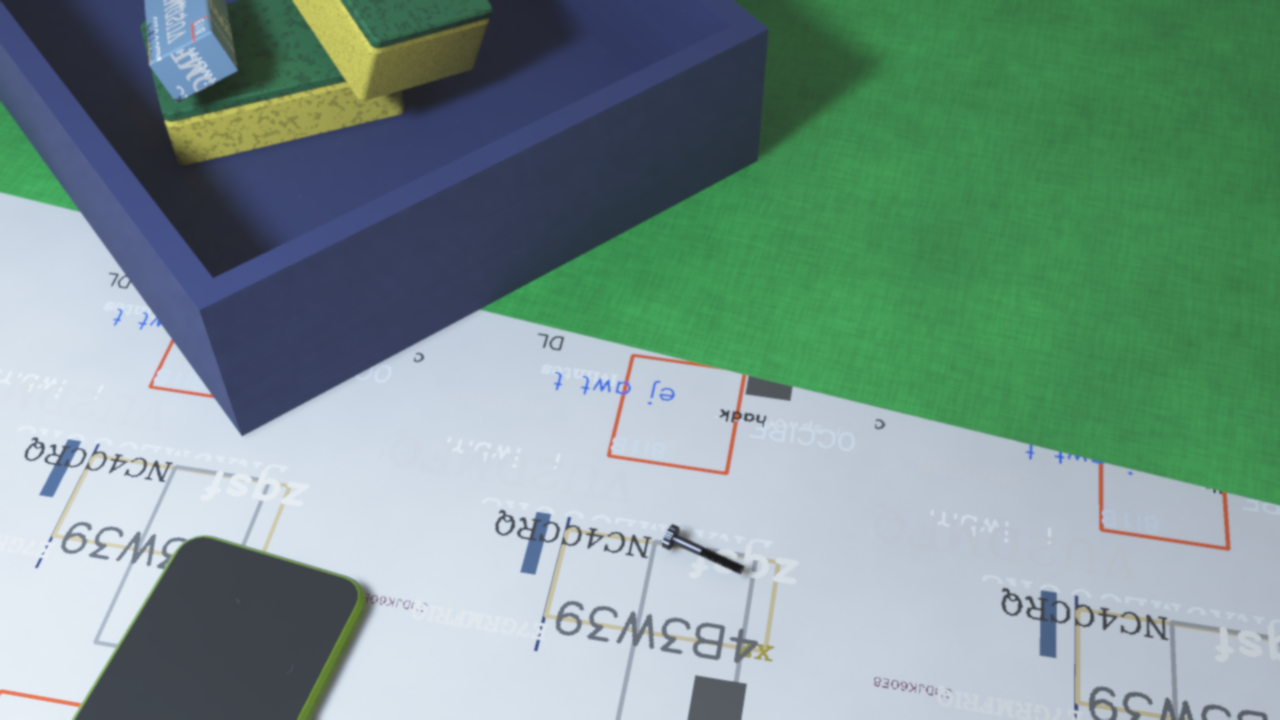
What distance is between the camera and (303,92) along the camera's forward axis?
68.3cm

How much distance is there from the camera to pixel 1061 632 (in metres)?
0.546

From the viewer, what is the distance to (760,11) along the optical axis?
30.11 inches

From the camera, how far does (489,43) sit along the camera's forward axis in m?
0.744

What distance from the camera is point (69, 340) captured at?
2.070 feet

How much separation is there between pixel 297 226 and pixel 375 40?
0.293 feet

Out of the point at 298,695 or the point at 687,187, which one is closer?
the point at 298,695

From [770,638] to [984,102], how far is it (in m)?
0.306

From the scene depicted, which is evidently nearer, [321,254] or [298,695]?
[298,695]

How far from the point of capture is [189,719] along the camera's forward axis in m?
0.515

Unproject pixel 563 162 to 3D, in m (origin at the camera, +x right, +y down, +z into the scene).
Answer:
(-0.030, -0.079, 0.612)

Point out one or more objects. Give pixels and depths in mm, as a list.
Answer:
- bolt (698,549): 560 mm

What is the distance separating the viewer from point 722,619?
54.9 cm

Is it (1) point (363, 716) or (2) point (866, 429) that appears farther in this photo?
(2) point (866, 429)

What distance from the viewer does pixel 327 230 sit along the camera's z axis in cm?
56.5

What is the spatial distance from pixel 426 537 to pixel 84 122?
0.213m

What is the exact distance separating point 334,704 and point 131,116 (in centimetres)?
32.3

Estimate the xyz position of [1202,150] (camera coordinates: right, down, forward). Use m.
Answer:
(0.257, -0.096, 0.701)
